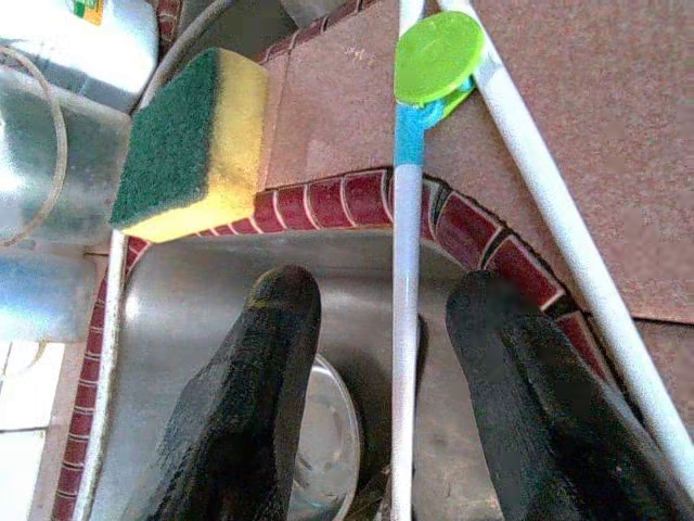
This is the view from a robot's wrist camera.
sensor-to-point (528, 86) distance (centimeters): 9.9
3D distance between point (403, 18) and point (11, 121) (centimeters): 24.4
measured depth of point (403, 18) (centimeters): 12.4
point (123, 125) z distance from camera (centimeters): 28.9
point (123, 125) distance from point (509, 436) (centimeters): 30.2
